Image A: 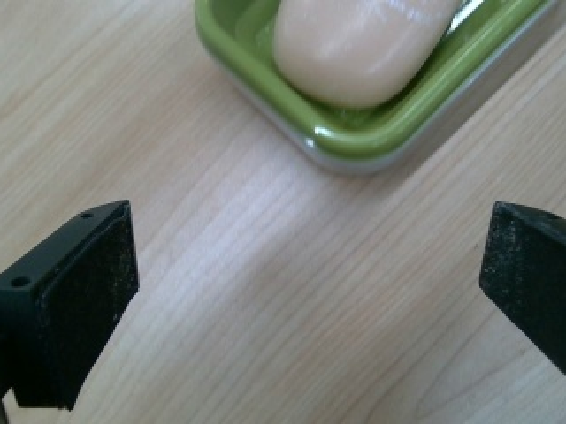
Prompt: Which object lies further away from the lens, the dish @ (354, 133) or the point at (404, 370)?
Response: the point at (404, 370)

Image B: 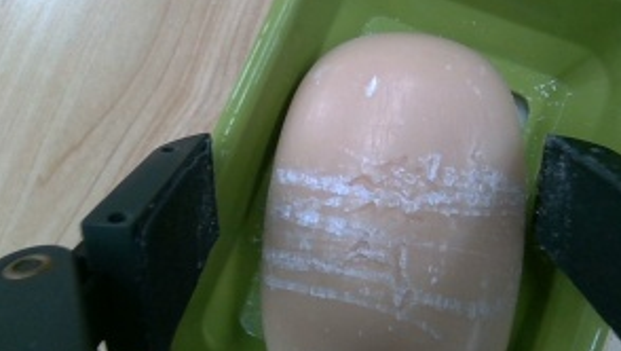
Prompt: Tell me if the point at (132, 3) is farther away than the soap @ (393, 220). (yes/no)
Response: yes

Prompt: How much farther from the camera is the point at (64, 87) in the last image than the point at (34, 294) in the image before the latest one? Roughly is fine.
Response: 92mm

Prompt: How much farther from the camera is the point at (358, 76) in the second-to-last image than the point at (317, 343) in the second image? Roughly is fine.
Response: 40mm

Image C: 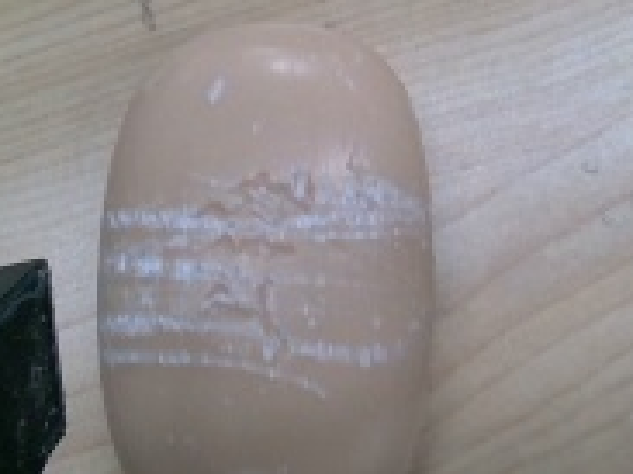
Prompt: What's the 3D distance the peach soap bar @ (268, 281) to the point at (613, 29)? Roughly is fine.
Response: around 88mm

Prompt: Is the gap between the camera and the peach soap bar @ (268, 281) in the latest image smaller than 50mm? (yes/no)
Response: no

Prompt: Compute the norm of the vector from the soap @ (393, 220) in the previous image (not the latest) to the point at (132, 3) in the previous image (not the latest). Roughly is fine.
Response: around 119mm

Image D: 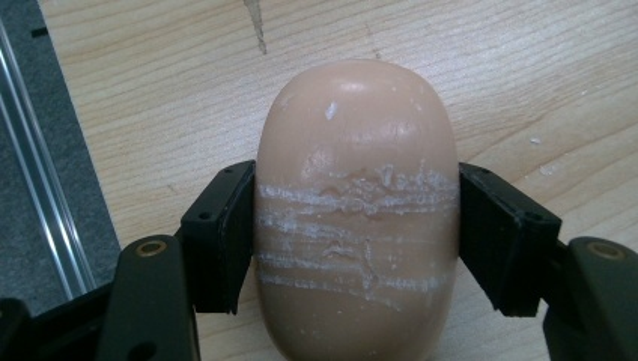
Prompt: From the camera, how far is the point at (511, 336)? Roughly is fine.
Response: around 106mm

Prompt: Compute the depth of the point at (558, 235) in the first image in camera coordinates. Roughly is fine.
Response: around 77mm

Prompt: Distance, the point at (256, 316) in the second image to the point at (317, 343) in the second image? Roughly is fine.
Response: around 46mm

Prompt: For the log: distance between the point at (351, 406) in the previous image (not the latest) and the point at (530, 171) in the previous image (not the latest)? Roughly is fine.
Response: around 62mm

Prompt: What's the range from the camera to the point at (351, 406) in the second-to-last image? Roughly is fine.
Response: around 117mm

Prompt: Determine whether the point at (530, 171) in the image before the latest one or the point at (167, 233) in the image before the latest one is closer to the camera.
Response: the point at (167, 233) in the image before the latest one

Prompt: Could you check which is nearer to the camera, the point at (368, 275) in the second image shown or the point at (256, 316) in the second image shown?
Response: the point at (368, 275) in the second image shown

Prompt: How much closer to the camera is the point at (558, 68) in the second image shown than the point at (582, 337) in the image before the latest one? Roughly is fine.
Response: 24mm

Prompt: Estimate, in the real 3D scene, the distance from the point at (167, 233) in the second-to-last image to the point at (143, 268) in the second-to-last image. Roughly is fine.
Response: around 7mm

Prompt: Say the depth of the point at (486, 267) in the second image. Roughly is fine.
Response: around 84mm

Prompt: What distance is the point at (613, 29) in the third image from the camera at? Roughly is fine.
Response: around 151mm

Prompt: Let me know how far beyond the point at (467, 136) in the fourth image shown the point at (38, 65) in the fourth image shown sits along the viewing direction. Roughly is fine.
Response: around 720mm

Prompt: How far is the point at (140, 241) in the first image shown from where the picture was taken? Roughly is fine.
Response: around 165mm

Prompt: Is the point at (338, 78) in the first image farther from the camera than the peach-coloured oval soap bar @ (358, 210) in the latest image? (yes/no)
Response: yes

